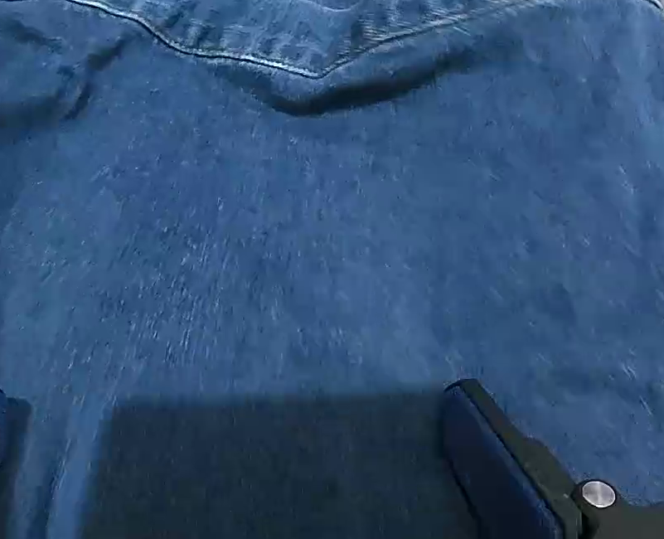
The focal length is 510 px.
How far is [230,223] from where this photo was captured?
0.135 m

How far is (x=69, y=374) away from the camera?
0.108m

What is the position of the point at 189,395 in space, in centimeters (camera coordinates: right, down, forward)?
(-3.2, 2.9, 11.1)

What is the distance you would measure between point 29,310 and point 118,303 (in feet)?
0.080

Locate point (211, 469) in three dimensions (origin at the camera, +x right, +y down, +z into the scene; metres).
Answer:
(-0.025, 0.044, 0.104)

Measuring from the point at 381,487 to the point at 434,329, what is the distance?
42 millimetres

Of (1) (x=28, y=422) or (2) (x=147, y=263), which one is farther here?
(2) (x=147, y=263)

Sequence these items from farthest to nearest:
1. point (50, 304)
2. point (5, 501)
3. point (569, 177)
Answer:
point (569, 177) → point (50, 304) → point (5, 501)

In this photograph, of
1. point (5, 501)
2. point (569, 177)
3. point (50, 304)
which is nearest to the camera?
point (5, 501)

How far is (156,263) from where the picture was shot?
12.6cm

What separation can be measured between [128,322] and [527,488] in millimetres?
96

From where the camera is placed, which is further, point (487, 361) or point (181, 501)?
point (487, 361)

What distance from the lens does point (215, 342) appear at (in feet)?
0.388

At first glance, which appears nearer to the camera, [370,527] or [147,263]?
[370,527]

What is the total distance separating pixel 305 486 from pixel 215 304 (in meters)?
0.049

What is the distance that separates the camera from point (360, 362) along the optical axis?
0.122 metres

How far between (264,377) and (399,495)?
4.2 cm

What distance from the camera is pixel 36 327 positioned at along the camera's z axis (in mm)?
111

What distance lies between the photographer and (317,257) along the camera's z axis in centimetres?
13.4

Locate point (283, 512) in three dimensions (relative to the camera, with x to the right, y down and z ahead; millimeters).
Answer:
(-8, 53, 101)

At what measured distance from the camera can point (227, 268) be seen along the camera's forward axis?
0.128m

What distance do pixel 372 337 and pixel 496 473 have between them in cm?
4.8

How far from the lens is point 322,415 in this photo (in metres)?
0.114
